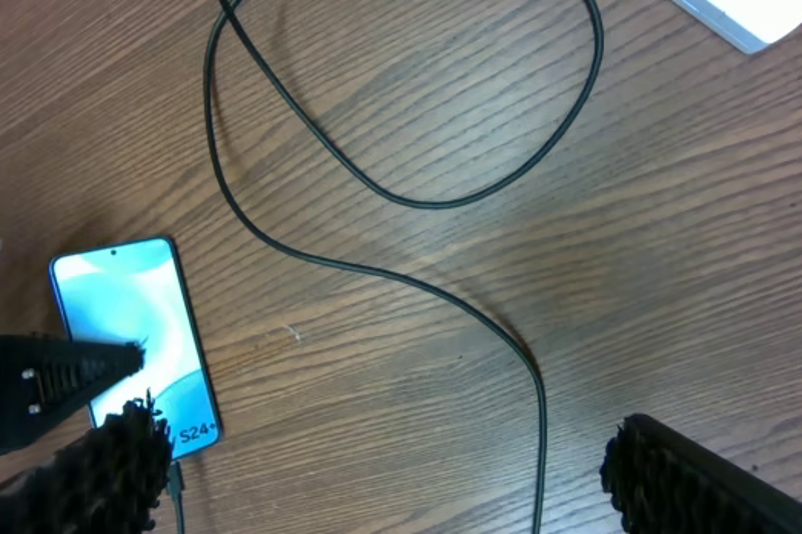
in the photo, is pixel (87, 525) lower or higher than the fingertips In the photo, pixel (87, 525) appears lower than the fingertips.
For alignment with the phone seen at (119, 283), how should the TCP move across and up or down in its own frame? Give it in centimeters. It's 20.4 centimeters to the left and 9.5 centimeters down in the gripper's frame.
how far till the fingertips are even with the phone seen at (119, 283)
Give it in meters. The phone seen at (119, 283): 0.243 meters.
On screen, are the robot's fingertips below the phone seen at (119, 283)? Yes.
